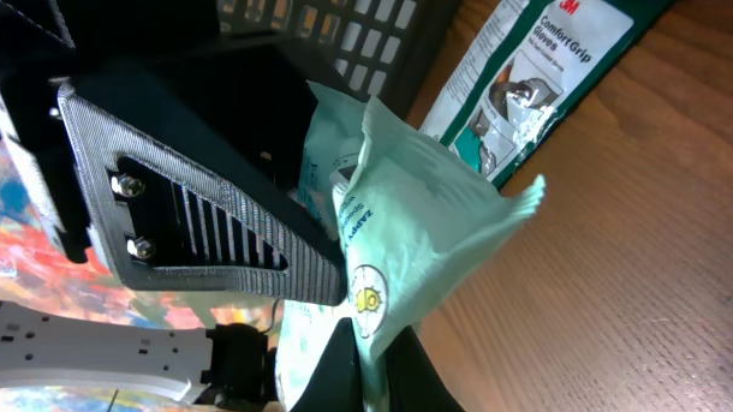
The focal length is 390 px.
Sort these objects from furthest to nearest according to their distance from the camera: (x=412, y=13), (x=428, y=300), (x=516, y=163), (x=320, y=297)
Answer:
(x=412, y=13) → (x=516, y=163) → (x=320, y=297) → (x=428, y=300)

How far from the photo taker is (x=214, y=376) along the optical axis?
0.426 metres

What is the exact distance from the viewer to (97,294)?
1077mm

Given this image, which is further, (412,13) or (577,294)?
(412,13)

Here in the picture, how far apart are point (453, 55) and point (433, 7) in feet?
0.166

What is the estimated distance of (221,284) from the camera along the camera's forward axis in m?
0.103

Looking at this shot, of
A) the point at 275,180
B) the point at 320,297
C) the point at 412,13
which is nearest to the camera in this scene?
the point at 320,297

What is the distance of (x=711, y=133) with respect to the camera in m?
0.174

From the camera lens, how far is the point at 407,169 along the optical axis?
0.077 metres

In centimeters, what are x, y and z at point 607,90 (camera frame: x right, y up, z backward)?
(13.9, 6.7, -22.4)

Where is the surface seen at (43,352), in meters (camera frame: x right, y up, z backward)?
(-0.286, -0.130, -0.341)

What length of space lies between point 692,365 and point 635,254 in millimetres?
53

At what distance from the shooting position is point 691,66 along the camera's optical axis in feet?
0.610

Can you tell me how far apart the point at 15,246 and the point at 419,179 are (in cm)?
122.9

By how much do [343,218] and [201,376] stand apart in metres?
0.422

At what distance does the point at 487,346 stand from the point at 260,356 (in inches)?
11.93

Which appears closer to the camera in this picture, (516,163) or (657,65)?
(657,65)

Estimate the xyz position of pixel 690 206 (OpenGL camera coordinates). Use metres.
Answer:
(0.147, 0.000, -0.176)

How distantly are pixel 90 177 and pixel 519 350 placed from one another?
0.811ft

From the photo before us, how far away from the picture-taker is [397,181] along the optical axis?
7.4 cm

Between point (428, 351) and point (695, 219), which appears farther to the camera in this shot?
point (428, 351)

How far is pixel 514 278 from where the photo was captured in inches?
10.38

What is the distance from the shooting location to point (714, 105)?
17.5 cm
